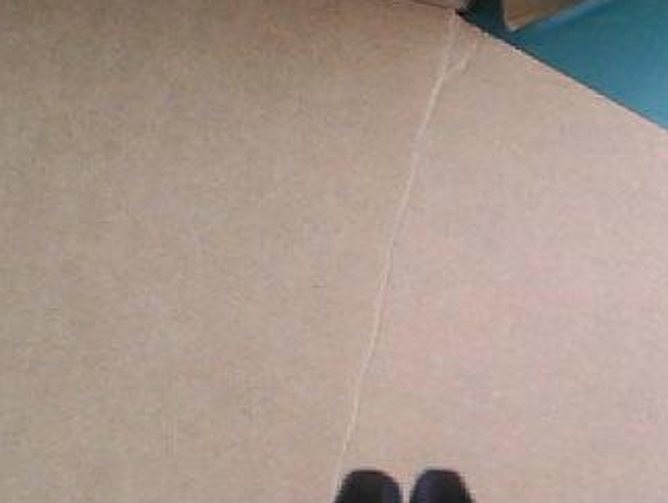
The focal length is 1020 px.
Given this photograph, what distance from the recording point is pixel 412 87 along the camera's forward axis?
30.3 cm

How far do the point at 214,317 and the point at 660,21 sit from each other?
0.159 metres

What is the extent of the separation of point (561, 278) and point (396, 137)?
0.063 m

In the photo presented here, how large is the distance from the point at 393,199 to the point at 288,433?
0.074 m

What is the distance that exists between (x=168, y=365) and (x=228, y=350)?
1.8cm

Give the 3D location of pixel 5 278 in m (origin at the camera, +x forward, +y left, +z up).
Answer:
(0.314, 0.098, -0.008)

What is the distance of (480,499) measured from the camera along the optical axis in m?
0.280

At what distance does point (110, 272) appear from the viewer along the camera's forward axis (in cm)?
30.7

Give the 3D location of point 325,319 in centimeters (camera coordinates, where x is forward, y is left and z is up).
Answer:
(29.6, 0.2, -2.0)

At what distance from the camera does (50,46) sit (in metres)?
0.328

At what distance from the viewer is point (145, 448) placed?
296 millimetres

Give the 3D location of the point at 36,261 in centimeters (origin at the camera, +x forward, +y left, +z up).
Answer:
(31.2, 8.9, -0.3)

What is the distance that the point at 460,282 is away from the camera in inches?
11.46

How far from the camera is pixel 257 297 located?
0.299 metres

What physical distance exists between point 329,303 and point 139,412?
6.3 centimetres

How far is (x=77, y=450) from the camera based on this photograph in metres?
0.300

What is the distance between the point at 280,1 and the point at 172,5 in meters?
0.034

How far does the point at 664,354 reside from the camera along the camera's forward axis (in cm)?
28.4
